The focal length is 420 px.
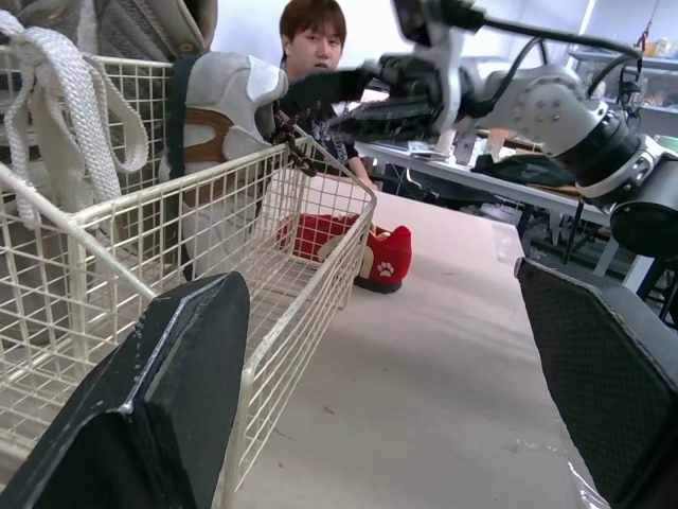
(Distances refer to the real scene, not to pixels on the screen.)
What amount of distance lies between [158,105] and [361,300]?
0.241 meters

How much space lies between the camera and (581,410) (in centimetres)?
7.4

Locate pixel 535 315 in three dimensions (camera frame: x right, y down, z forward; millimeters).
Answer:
(42, 13, 91)

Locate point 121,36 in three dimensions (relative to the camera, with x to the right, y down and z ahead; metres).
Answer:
(-0.127, -0.127, 0.245)

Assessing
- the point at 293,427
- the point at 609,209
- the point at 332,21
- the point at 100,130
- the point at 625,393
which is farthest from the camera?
the point at 332,21

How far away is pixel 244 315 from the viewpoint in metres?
0.096

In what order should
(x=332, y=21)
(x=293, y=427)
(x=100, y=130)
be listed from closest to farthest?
(x=100, y=130) → (x=293, y=427) → (x=332, y=21)

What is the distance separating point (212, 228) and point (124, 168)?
7.6 cm

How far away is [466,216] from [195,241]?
22.84 inches

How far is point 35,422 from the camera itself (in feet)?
0.698

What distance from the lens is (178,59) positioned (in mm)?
255

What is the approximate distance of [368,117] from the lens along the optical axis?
12.00 inches

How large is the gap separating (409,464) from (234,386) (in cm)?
18.8

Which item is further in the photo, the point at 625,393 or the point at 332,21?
the point at 332,21

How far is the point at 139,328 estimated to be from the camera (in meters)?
0.068

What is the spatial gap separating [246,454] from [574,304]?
0.649 feet

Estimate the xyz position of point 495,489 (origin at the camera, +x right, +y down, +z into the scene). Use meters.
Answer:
(0.087, 0.131, 0.235)

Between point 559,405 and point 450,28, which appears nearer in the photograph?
point 559,405

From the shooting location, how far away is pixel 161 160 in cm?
27.2

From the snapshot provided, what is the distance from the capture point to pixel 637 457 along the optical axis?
0.203ft

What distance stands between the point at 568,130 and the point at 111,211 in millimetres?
324

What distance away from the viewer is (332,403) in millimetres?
274

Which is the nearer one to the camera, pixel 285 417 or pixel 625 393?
pixel 625 393
